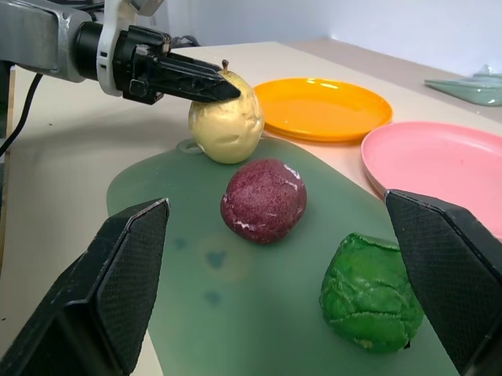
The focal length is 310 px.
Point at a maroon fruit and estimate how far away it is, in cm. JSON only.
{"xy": [263, 201], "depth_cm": 20.2}
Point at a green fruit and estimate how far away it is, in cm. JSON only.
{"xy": [370, 305], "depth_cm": 14.9}
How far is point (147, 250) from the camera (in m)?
0.080
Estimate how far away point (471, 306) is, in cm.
6.3
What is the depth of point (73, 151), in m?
0.336
